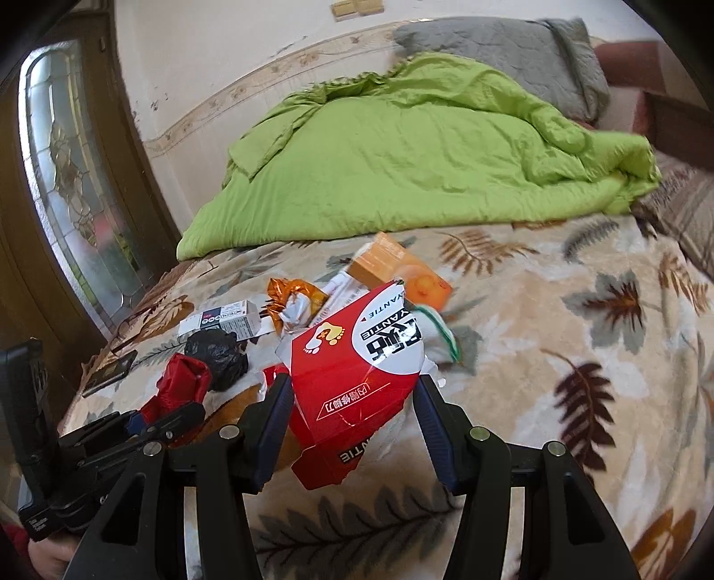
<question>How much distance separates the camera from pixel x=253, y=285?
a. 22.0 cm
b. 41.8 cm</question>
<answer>b. 41.8 cm</answer>
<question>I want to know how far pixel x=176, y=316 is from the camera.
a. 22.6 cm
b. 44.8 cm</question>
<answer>b. 44.8 cm</answer>
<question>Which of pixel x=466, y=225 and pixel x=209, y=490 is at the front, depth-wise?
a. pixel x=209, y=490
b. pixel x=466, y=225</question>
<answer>a. pixel x=209, y=490</answer>
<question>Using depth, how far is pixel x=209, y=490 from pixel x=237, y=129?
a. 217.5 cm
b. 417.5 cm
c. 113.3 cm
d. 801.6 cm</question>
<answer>c. 113.3 cm</answer>
